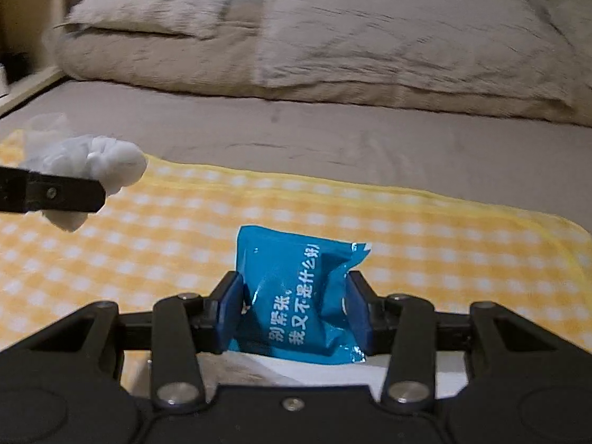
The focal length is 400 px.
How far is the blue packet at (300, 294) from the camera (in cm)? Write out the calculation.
Actual size ≈ 4.4 cm
Opposite edges: (295, 360), (306, 235)
Size in the image = √((306 - 295)² + (360 - 235)²) = 125 px
Depth = focal length × actual size / size in the image = 400 × 4.4 / 125 = 14.1 cm
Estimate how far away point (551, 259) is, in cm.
40.4
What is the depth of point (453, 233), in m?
0.449
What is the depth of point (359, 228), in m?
0.463
